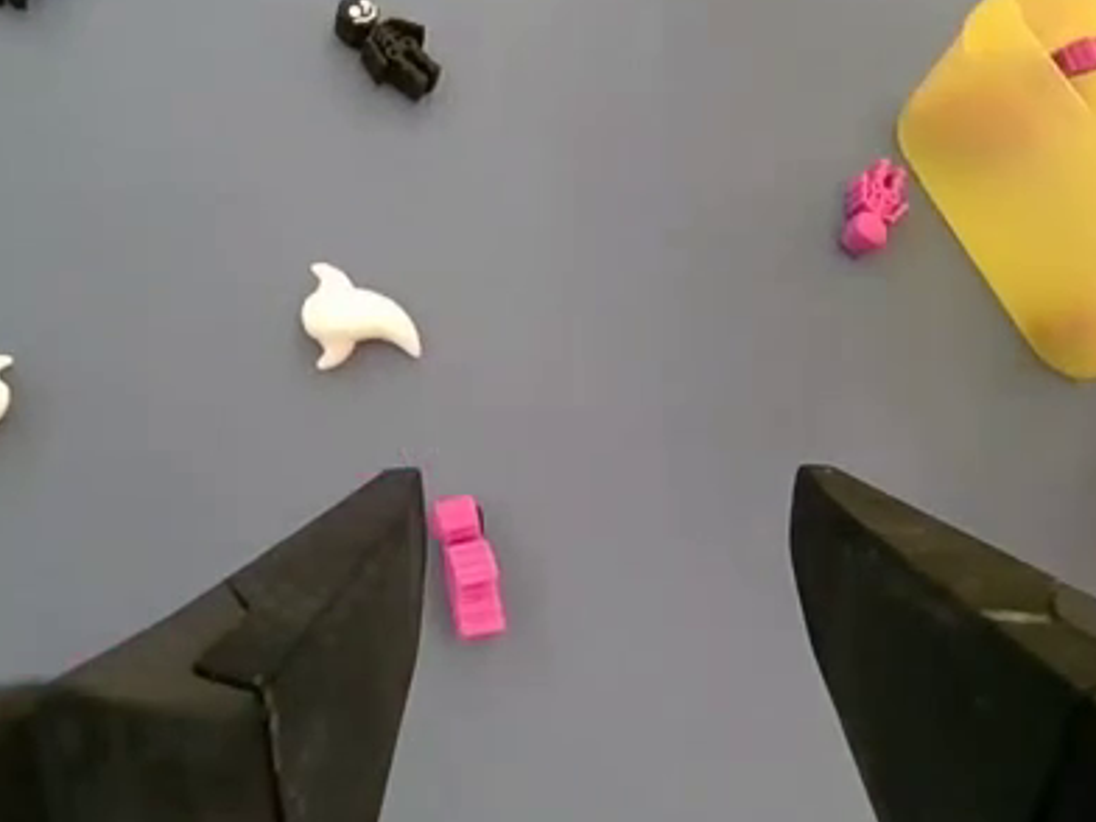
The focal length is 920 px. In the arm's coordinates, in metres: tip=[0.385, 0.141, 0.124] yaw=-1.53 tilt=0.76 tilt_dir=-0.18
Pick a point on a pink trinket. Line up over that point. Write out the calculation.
Pink trinket: pixel (468, 563)
Where the gripper would land: (471, 627)
Error right in the image ≈ -0.001 m
Error up in the image ≈ 0.014 m
Image right, in the arm's axes = (cos(yaw), sin(yaw)) = (cos(-1.53), sin(-1.53)) = (0.041, -0.999)
Image up, in the arm's axes = (-sin(yaw), cos(yaw)) = (0.999, 0.041)
Move = error right · image right + error up · image up = -0.001 · (0.041, -0.999) + 0.014 · (0.999, 0.041) = (0.014, 0.002) m
Target = tip + move = (0.385, 0.141) + (0.014, 0.002) = (0.399, 0.143) m
Length of the move = √(0.014² + 0.002²) = 0.014 m
Lined up already (within 0.02 m)? 0.014 < 0.02, so yes
